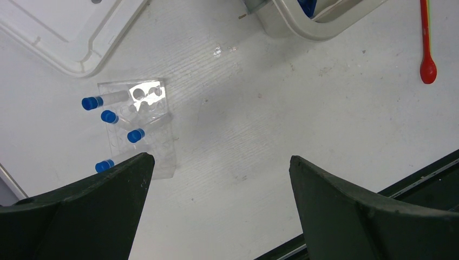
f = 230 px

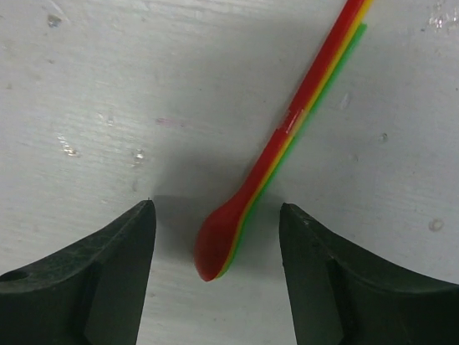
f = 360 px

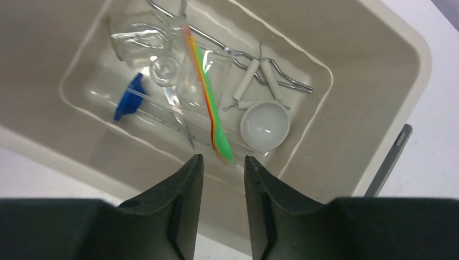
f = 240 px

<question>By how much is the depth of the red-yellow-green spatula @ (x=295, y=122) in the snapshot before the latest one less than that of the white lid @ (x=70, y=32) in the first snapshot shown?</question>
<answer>0.158 m.</answer>
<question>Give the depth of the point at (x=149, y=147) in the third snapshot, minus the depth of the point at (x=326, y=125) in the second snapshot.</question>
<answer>0.146 m.</answer>
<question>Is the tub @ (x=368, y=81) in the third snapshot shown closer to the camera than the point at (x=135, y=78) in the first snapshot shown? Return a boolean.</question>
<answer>True</answer>
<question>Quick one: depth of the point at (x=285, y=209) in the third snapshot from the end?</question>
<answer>0.380 m.</answer>
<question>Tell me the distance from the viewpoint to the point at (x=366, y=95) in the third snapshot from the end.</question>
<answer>0.354 m.</answer>
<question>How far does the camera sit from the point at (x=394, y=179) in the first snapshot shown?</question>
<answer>0.387 m.</answer>
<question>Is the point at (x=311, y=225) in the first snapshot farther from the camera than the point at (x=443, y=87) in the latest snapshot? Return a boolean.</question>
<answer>False</answer>
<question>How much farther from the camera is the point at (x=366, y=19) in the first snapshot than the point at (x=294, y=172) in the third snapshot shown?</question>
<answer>0.059 m.</answer>
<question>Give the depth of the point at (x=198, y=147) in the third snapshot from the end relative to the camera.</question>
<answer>0.346 m.</answer>
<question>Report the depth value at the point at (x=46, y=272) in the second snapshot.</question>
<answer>0.075 m.</answer>
